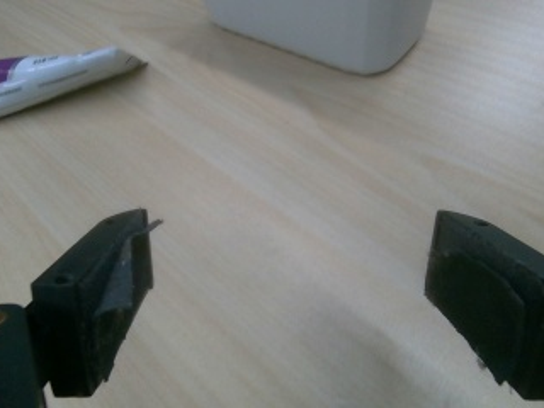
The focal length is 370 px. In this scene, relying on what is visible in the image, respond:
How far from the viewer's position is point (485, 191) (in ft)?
0.571

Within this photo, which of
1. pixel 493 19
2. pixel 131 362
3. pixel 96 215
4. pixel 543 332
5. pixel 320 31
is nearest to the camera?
pixel 543 332

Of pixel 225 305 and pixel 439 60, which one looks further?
pixel 439 60

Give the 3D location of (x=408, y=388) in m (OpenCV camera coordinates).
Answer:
(0.049, 0.067, 0.135)

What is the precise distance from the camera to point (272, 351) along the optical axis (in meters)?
0.146

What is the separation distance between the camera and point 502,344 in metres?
0.072

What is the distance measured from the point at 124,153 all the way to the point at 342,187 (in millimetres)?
124

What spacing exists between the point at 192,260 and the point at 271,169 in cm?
6.2

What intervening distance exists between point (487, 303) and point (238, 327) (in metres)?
0.100

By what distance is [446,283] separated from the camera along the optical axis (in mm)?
88

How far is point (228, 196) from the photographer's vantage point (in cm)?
18.6

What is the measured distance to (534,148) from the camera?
7.23 inches

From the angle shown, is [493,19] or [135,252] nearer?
[135,252]

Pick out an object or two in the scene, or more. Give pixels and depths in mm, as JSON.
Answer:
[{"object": "tube", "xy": [4, 80], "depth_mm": 217}, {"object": "holder", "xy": [323, 28], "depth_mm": 205}]

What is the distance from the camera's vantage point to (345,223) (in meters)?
0.172

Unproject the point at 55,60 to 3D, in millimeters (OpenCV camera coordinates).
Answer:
(-129, -86, 213)

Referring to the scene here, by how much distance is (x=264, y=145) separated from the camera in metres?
0.202

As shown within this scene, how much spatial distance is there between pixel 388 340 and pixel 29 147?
8.91 inches
